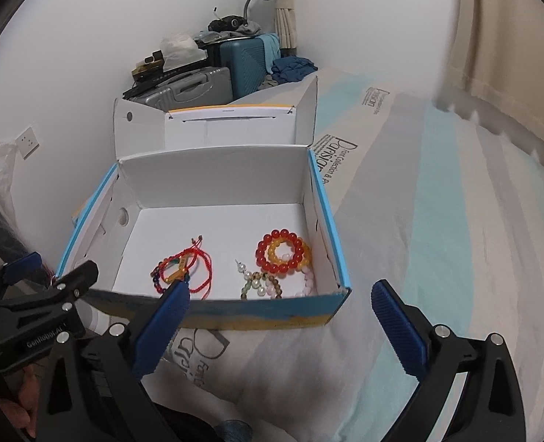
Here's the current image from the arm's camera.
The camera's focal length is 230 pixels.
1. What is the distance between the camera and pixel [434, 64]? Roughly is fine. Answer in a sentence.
Its depth is about 28 in.
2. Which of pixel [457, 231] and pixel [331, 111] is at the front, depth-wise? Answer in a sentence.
The closer one is pixel [457, 231].
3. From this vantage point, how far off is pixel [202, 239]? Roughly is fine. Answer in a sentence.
It's 14 in away.
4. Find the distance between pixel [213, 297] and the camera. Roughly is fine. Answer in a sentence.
It's roughly 12 in from the lens.
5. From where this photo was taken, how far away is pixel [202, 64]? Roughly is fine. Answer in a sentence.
I'd estimate 32 in.
